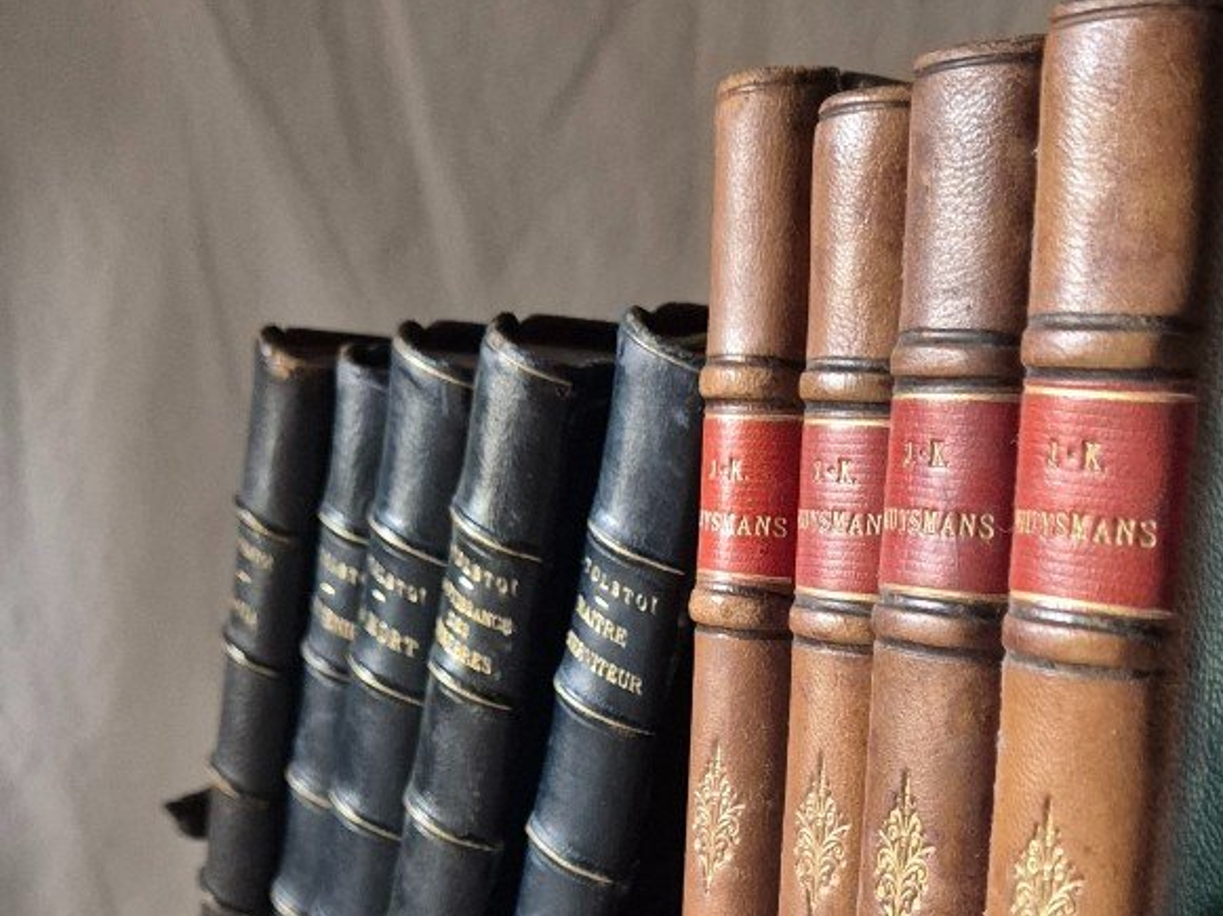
### Between the antique leather-bound book at (1078, 811) and the red leather spine label at (1099, 498), how far is it (cm)? No need to be exact. Just the number.
4

### Compared to 1 centimetre, is the red leather spine label at (1099, 498) wider?
Yep.

### What depth does the camera see the black leather book spine at (579, 820) at (cm)? No need to be exact. Just the number.
49

### Depth to the red leather spine label at (1099, 498), please. (Unit: cm) No need to be exact. Just the number.
38

